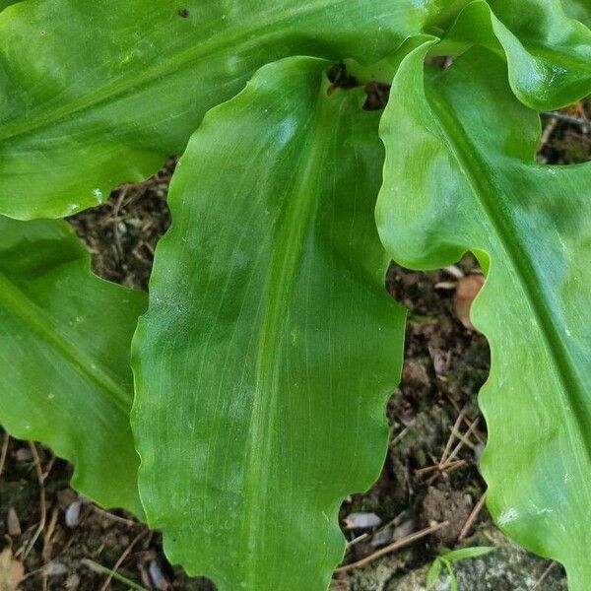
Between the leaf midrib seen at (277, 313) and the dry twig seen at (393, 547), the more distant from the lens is the dry twig.
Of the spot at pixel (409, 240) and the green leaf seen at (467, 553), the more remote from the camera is the green leaf seen at (467, 553).
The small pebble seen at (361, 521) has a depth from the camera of 54 centimeters.
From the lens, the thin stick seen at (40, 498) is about 55 centimeters away.
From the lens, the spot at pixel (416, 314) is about 57 centimeters away.
